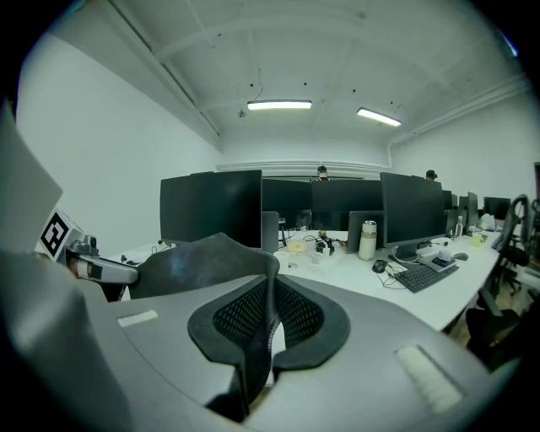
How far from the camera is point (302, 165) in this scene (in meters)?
3.219

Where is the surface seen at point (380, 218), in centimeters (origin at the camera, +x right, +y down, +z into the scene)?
(64.4, 3.1, 61.0)

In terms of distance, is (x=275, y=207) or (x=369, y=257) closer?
(x=369, y=257)

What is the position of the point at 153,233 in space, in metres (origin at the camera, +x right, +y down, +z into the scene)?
(-1.617, 0.271, 1.370)

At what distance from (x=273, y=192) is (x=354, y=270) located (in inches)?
25.97

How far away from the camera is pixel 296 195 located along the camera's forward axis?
3.112 ft

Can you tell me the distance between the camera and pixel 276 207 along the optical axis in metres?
0.887

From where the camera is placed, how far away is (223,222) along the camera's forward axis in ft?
1.609

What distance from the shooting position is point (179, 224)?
517 mm

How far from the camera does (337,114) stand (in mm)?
2545

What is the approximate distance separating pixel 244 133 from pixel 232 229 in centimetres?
377.2

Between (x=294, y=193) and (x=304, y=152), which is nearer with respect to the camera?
(x=294, y=193)

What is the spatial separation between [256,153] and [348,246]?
336.5cm

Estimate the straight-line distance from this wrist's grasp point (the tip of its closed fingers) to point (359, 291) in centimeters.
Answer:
45.2

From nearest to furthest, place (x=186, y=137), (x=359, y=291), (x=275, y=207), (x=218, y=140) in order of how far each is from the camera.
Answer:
(x=359, y=291), (x=275, y=207), (x=186, y=137), (x=218, y=140)

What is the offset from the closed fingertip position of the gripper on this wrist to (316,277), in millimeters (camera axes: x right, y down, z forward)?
(195, 208, 368)

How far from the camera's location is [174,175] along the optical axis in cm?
180.5

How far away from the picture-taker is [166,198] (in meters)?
0.523

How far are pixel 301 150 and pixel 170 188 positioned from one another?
3375mm

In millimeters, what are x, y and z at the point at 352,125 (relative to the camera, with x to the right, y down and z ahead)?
(2297, -2501, 2811)

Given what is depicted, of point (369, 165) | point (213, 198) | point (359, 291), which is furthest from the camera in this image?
point (369, 165)

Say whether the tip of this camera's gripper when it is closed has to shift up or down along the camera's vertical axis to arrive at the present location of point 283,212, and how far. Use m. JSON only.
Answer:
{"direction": "up", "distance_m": 0.063}

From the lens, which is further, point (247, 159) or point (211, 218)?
point (247, 159)

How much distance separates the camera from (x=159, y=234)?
1.468m

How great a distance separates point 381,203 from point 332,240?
446mm

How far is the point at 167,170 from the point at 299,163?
291.3 cm

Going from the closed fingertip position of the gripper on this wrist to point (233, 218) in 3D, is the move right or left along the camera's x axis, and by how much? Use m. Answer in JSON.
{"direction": "left", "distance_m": 0.140}
